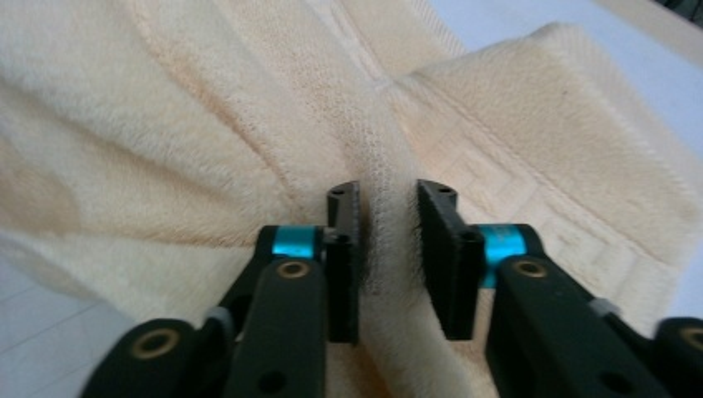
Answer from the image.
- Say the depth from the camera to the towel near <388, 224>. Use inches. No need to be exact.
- About 5 inches from the camera.
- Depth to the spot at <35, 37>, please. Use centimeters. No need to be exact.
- Approximately 13 centimeters.
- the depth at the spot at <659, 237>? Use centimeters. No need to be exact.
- About 15 centimeters.
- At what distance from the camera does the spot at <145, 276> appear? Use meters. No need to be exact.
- Estimated at 0.11 meters.
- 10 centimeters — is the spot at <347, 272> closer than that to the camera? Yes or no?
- yes
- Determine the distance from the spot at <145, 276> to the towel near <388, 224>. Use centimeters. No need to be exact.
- Straight line: 8 centimeters.
